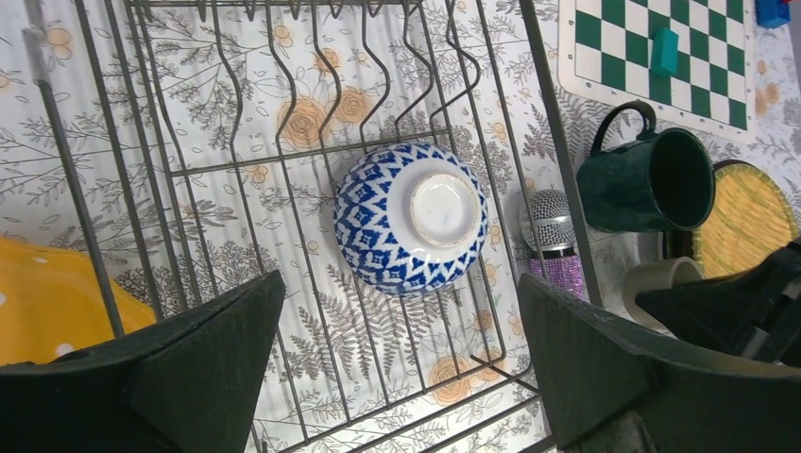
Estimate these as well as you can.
1. Relative to the point where the closed fingertips meet, find the position of the cup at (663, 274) along the camera axes x right, y down, z forward. Give the answer in metres.
[0.233, 0.020, 0.207]
2. What is the vector from the point where the gripper's fingertips close together to the dark teal mug? Camera axes: x right, y down, z forward. Unit: metres.
[0.200, -0.060, 0.178]
